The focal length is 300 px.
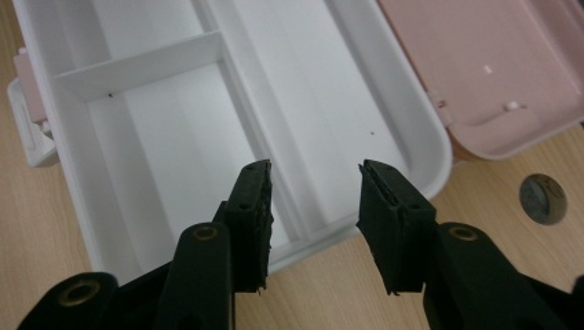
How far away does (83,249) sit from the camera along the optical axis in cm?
22.7

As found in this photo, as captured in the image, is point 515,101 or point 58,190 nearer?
point 515,101

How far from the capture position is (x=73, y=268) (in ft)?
0.73

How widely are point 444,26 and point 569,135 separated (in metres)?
0.21

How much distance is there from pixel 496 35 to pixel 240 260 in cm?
24.3

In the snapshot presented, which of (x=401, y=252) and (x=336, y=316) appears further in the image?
(x=336, y=316)

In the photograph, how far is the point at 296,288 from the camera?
239mm

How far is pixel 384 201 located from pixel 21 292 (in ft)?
0.90

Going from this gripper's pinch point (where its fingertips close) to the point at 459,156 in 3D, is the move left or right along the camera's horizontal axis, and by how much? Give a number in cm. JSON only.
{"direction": "right", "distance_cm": 8.1}

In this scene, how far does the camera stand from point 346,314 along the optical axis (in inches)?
9.43

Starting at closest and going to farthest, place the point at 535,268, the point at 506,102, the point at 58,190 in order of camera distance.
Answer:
the point at 506,102, the point at 58,190, the point at 535,268

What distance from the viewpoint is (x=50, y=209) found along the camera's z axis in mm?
230

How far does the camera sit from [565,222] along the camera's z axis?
281mm

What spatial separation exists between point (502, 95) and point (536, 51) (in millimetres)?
54

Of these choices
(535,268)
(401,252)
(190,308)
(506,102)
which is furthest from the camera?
(535,268)

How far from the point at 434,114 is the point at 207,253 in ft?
0.44

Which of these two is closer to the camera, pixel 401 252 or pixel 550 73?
pixel 401 252

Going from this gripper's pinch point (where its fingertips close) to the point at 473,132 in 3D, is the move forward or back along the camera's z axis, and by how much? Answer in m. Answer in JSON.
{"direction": "forward", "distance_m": 0.060}

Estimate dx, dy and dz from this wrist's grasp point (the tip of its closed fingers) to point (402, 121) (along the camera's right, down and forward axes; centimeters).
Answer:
(5.4, -3.1, 5.6)

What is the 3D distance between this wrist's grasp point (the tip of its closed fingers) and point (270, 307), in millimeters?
163

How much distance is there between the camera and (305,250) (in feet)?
0.45

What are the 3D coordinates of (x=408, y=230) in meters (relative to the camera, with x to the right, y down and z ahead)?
(0.027, 0.015, 0.070)

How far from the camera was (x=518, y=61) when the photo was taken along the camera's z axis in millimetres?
212

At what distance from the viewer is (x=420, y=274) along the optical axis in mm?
73

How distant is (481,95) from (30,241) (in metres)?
0.34

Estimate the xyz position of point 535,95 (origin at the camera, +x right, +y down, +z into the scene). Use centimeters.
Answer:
(16.8, -4.8, 20.5)

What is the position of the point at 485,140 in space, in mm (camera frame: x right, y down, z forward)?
(111, -14, 171)
